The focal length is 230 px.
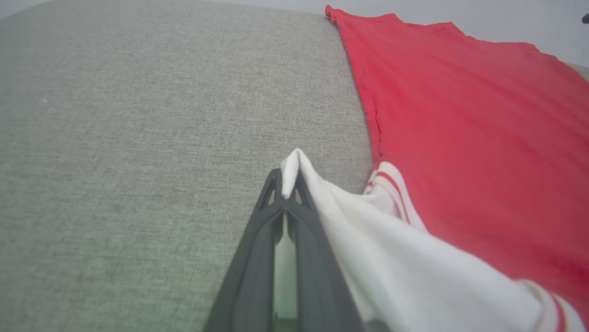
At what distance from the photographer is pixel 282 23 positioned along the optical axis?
0.858 feet

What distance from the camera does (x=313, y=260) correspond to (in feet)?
0.211

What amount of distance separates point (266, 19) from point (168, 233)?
0.843 ft

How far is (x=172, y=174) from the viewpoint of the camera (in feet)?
0.396

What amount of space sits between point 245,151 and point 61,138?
109mm

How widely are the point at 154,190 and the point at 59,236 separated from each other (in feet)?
0.145

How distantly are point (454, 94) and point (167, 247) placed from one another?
0.239 m

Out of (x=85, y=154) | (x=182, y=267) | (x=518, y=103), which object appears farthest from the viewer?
(x=518, y=103)

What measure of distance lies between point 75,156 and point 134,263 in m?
0.075

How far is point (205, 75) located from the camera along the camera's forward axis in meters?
0.175

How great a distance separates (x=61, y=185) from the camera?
110mm

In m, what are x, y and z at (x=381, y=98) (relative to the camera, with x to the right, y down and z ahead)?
(0.069, -0.047, 0.178)

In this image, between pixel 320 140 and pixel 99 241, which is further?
pixel 320 140

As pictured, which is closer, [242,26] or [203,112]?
[203,112]

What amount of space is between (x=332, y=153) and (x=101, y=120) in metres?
0.148

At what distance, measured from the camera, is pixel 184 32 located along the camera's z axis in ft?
0.714

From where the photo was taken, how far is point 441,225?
118mm

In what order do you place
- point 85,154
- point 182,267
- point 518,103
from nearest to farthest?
point 182,267
point 85,154
point 518,103

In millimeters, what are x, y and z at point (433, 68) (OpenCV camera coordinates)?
(139, -89, 221)

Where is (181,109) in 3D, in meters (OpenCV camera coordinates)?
(-0.076, -0.033, 0.150)

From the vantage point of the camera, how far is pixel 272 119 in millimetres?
154

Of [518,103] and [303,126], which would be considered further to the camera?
[518,103]

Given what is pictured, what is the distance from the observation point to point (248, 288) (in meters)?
0.056
